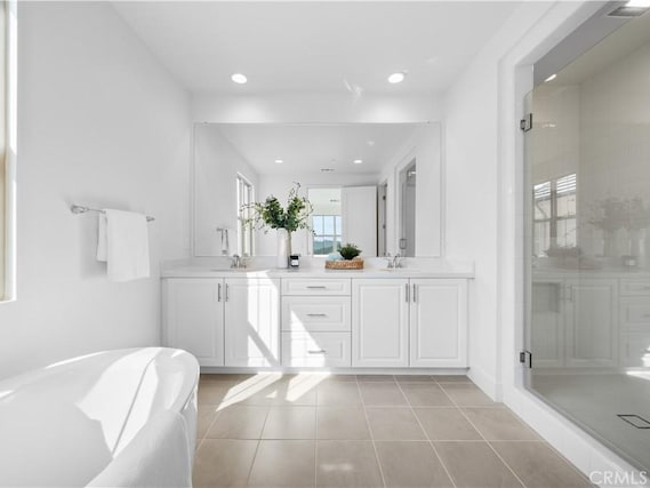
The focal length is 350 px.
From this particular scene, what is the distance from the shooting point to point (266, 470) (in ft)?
5.25

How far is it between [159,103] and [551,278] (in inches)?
112

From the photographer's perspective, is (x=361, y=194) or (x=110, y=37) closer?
(x=110, y=37)

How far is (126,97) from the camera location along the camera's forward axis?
2.18 m

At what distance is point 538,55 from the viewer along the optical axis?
6.70 feet

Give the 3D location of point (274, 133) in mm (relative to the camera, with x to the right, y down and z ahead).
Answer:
(-461, -1015, 3216)

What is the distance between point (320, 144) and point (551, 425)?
2.63m

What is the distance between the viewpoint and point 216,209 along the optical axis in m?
3.22

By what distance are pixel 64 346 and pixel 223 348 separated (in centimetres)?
122

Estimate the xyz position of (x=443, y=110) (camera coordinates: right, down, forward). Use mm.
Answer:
(1069, -1205, 3190)

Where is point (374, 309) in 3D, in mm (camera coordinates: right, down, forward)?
(383, 509, 2762)

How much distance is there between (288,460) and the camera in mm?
1681

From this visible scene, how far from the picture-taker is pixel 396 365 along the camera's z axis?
2.75 metres

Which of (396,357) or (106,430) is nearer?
(106,430)

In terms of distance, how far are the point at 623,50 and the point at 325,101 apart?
2.13 meters

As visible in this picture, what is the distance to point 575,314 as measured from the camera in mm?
1849

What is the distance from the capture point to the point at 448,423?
2050 millimetres

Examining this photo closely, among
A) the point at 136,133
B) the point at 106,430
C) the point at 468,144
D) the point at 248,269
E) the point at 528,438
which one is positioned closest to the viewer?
the point at 106,430

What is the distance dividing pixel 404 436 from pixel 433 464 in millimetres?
261

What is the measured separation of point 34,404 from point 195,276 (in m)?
1.62

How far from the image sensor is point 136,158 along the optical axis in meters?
2.29

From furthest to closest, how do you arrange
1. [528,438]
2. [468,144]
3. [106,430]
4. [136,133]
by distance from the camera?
[468,144]
[136,133]
[528,438]
[106,430]

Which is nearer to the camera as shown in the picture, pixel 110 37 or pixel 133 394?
pixel 133 394
